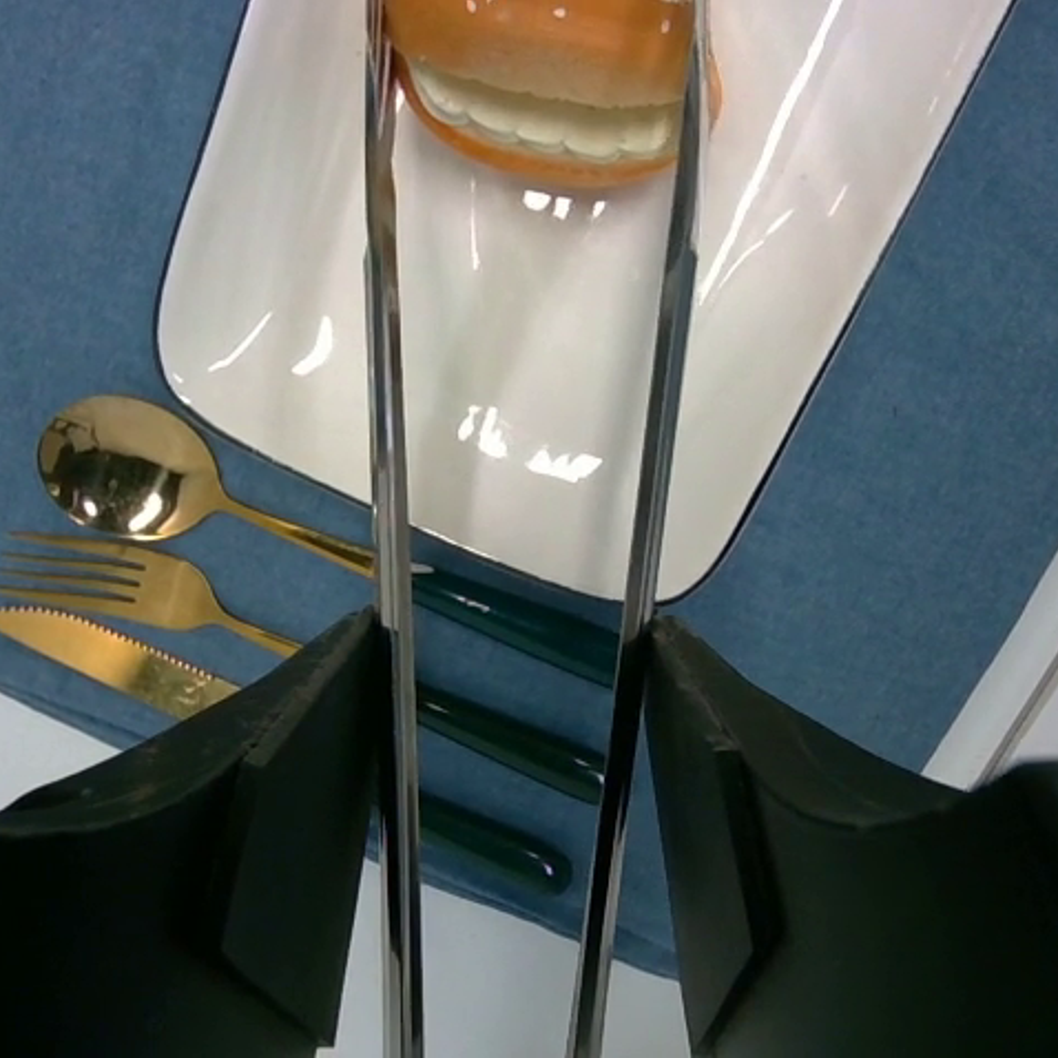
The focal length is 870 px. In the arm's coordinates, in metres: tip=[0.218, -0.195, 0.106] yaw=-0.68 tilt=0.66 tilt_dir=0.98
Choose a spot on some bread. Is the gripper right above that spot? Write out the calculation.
Bread: at (558, 89)
Spot straight below the gripper: (542, 539)
Gap right in the picture ≈ 0.007 m
Gap up in the picture ≈ 0.098 m
Picture right, in the arm's axes = (cos(yaw), sin(yaw)) = (cos(-0.68), sin(-0.68)) = (0.778, -0.629)
Picture up, in the arm's axes = (-sin(yaw), cos(yaw)) = (0.629, 0.778)
Move = gap right × picture right + gap up × picture up = 0.007 × (0.778, -0.629) + 0.098 × (0.629, 0.778) = (0.067, 0.072) m
Target = tip + move = (0.218, -0.195) + (0.067, 0.072) = (0.285, -0.123) m
Distance to move = √(0.067² + 0.072²) = 0.098 m
Lined up (within 0.02 m)? 0.098 ≥ 0.02, so no
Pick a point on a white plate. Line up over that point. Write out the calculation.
White plate: at (525, 282)
Spot straight below the gripper: (542, 539)
Gap right in the picture ≈ -0.003 m
Gap up in the picture ≈ 0.063 m
Picture right, in the arm's axes = (cos(yaw), sin(yaw)) = (cos(-0.68), sin(-0.68)) = (0.778, -0.629)
Picture up, in the arm's axes = (-sin(yaw), cos(yaw)) = (0.629, 0.778)
Move = gap right × picture right + gap up × picture up = -0.003 × (0.778, -0.629) + 0.063 × (0.629, 0.778) = (0.037, 0.051) m
Target = tip + move = (0.218, -0.195) + (0.037, 0.051) = (0.255, -0.144) m
Distance to move = √(0.037² + 0.051²) = 0.063 m
Lined up before moving (within 0.02 m)? 0.063 ≥ 0.02, so no
